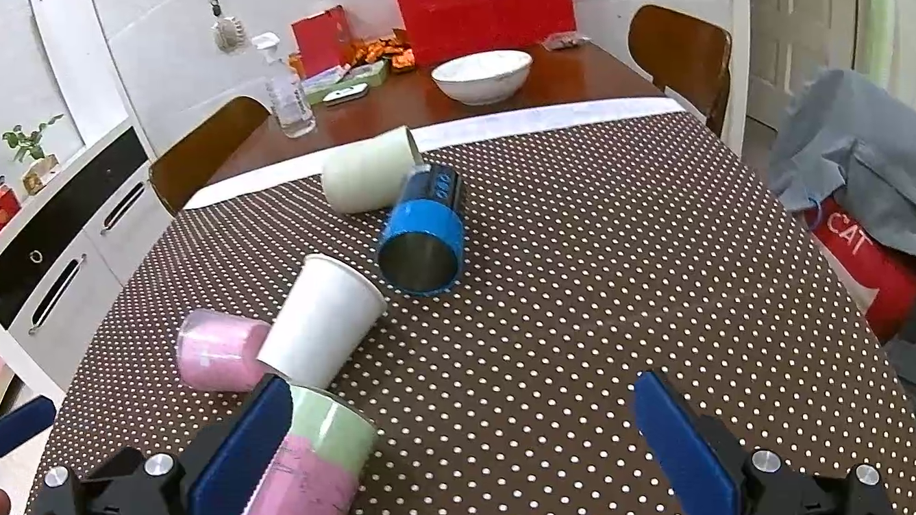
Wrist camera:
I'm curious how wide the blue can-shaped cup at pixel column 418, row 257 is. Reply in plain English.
The breadth of the blue can-shaped cup at pixel column 418, row 257 is about 0.061m.
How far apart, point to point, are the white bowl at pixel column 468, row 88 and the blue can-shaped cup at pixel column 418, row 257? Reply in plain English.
In the real scene, the white bowl at pixel column 468, row 88 and the blue can-shaped cup at pixel column 418, row 257 are separated by 0.400m, point to point.
